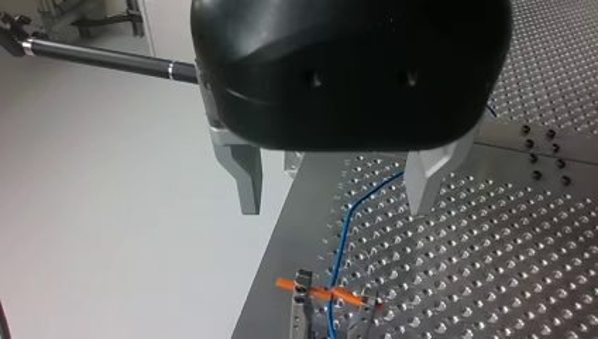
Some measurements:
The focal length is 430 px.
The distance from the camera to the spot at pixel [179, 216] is 140 cm.
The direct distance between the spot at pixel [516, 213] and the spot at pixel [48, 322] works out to 117 cm.
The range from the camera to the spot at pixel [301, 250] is 38 cm.
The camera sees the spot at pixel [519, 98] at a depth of 60 cm.
